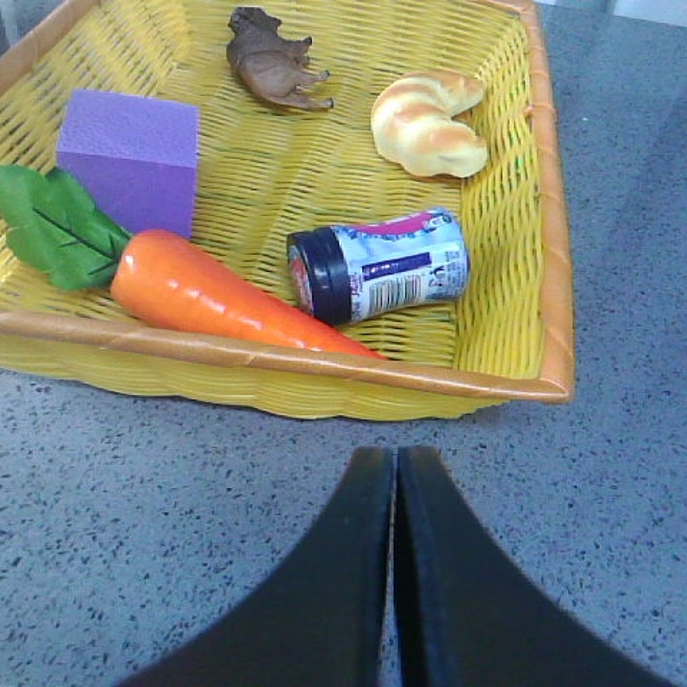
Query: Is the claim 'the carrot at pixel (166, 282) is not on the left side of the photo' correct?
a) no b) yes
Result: a)
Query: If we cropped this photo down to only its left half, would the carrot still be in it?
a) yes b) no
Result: a)
